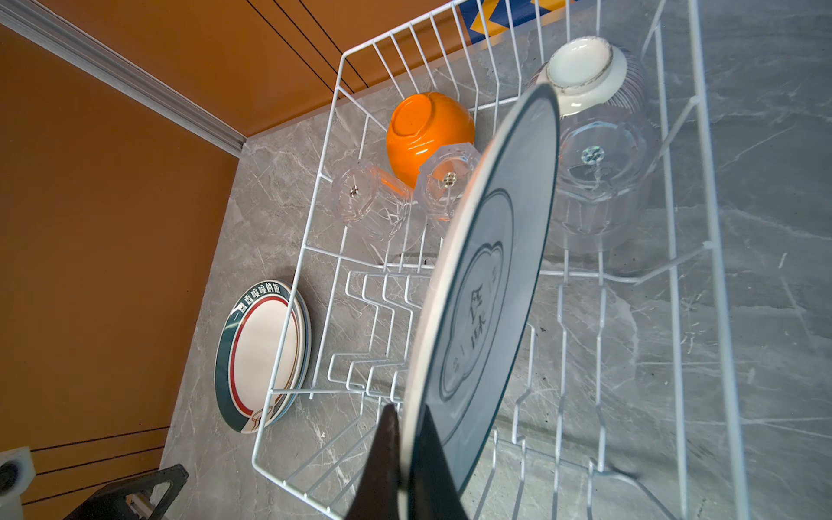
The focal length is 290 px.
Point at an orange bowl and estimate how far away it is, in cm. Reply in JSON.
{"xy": [431, 121], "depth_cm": 32.2}
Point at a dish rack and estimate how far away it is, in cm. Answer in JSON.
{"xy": [356, 378], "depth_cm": 37.7}
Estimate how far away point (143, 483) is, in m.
0.27
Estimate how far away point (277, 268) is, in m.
0.52
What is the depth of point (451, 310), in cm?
8.1
